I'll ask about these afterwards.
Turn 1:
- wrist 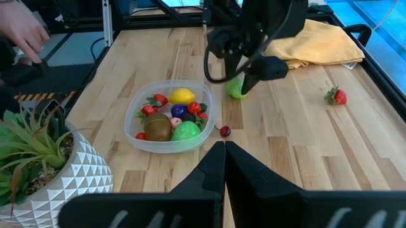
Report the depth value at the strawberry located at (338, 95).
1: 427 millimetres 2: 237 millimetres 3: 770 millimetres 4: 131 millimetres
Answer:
1
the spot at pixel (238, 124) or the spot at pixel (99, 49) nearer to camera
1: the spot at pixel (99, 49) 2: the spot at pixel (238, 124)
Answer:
2
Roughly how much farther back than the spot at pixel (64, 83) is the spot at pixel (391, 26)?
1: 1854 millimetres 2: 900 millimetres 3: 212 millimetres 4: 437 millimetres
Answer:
1
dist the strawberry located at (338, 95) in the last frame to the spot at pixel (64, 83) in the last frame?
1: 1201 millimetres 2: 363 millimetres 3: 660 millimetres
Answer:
3
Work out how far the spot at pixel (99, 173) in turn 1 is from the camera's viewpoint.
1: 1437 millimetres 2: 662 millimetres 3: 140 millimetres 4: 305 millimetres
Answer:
4
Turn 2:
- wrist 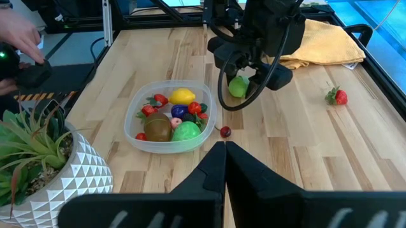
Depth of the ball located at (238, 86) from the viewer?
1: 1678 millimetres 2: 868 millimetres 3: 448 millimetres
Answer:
3
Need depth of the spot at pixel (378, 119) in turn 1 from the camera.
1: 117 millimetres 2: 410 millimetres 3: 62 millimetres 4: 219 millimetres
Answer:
2
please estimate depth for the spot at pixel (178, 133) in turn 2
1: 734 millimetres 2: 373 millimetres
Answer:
2
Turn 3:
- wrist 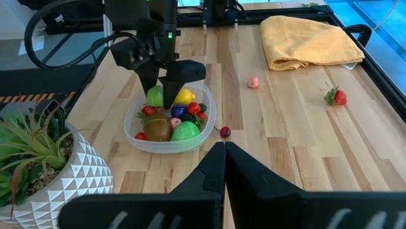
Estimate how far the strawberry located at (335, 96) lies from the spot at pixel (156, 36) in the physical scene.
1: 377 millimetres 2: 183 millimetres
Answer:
1
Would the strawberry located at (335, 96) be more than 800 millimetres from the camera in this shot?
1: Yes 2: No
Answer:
2
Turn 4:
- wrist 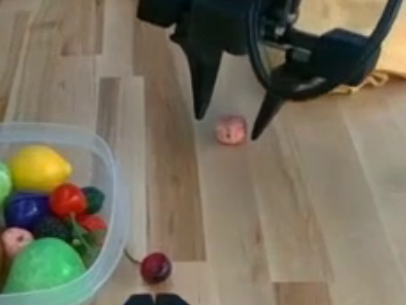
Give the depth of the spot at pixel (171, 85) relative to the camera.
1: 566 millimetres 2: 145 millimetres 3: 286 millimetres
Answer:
1
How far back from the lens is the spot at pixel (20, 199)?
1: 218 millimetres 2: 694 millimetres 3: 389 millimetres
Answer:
3
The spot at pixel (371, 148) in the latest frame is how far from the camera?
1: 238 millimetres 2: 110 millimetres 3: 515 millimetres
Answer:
3
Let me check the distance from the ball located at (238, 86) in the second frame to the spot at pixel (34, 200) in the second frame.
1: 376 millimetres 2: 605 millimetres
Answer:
1
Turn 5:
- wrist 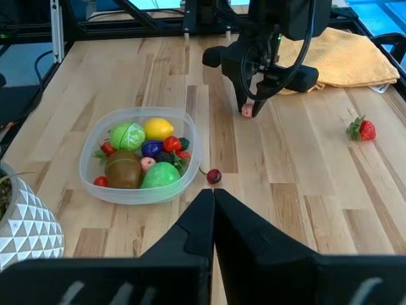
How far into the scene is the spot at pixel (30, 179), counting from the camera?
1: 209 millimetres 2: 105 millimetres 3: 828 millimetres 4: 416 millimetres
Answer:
4
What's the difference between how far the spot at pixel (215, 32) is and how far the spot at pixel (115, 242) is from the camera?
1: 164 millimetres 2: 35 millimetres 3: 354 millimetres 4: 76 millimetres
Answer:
3
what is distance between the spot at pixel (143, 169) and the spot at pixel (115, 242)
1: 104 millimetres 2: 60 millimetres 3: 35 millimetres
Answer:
1
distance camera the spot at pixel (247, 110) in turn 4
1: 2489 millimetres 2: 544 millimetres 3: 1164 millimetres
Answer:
2
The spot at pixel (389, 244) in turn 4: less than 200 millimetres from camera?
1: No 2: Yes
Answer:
1
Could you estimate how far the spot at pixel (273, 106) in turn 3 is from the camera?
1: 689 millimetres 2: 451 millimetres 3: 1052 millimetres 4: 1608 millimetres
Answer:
2
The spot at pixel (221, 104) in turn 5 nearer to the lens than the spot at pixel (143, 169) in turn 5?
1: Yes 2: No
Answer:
2
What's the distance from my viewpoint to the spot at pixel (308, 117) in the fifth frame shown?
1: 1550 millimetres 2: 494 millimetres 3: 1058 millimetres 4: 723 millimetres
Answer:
2
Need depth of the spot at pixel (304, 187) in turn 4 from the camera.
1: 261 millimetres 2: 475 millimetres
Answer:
2
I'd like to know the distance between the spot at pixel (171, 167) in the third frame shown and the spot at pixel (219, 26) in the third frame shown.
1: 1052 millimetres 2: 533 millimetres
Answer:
2
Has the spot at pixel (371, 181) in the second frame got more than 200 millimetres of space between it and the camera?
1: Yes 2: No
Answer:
1
